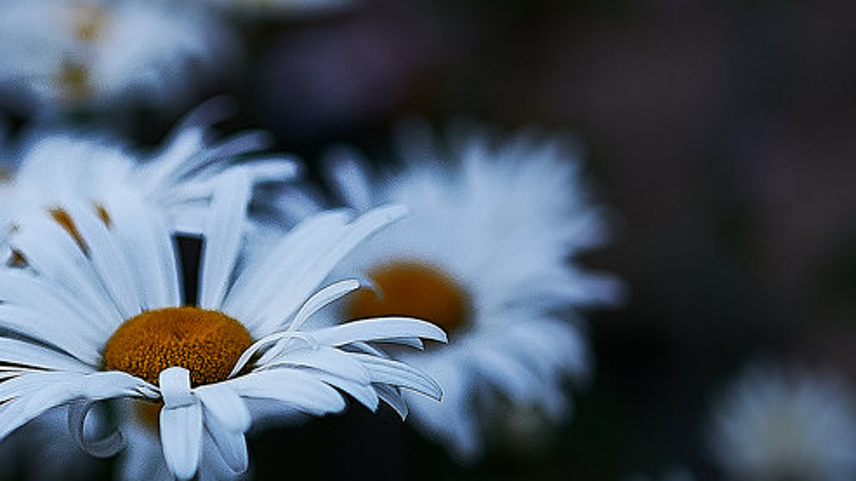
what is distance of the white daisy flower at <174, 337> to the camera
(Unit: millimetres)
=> Around 254 mm.
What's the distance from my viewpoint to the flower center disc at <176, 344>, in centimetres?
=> Around 25 cm.
